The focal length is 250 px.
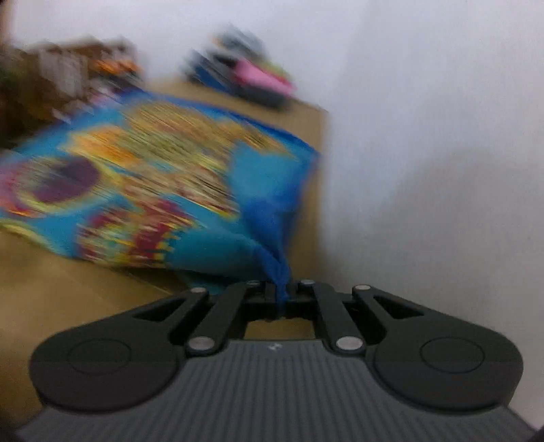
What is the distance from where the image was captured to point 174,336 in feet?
0.209

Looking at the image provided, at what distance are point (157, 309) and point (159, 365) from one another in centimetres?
3.2

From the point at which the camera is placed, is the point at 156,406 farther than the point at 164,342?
No

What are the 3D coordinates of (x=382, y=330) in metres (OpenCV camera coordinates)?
(0.030, 0.028, 0.064)

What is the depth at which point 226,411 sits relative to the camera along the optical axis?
0.039 m

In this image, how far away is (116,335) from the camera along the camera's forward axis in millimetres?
55

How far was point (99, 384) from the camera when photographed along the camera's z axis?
3.8cm

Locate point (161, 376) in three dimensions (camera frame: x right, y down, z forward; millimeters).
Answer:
(-26, 32, 45)

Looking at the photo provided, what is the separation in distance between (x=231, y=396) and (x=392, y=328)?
0.046 metres

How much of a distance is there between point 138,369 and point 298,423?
3.7 cm

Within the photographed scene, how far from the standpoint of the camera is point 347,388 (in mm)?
45

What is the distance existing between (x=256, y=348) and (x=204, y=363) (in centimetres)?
1.4

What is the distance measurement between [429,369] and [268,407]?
3.8 cm

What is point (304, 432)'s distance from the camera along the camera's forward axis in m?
0.034

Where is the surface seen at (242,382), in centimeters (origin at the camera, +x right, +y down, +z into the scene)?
(-0.8, 3.2, 4.7)

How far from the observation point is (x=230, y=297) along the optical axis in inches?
3.51

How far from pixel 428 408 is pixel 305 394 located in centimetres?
2.6

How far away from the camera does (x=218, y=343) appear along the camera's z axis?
58 mm

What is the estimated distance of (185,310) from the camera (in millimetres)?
75
